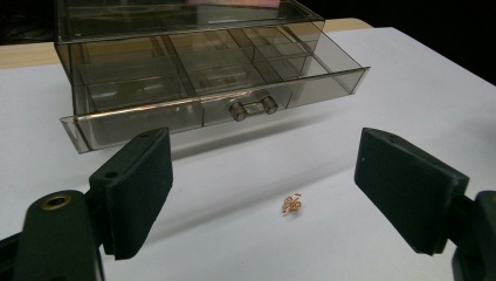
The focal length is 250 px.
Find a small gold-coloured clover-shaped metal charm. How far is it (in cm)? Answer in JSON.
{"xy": [291, 205], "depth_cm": 22.1}
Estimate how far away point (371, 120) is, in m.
0.328
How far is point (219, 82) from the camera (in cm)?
23.6
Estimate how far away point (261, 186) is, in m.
0.236
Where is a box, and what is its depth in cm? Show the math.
Location: (183, 66)
Endpoints: (68, 76), (363, 76)
Span in the image = 363 - 68 = 295 px
Physical span ≈ 23.4 cm
Distance from the camera = focal length * physical span / span in the image = 250 * 23.4 / 295 = 19.8 cm
